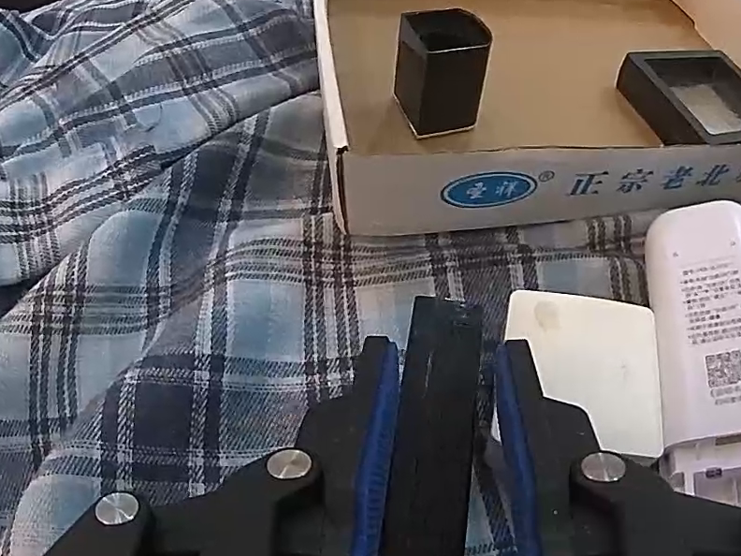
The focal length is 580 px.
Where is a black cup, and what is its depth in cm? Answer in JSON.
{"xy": [441, 86], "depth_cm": 21.3}
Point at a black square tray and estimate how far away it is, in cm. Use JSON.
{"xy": [704, 96], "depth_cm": 27.1}
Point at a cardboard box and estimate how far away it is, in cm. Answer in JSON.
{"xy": [543, 190], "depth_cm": 18.8}
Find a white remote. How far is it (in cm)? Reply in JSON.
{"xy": [719, 335], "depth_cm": 14.3}
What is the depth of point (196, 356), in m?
0.144
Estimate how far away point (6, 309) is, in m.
0.147
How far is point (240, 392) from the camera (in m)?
0.149
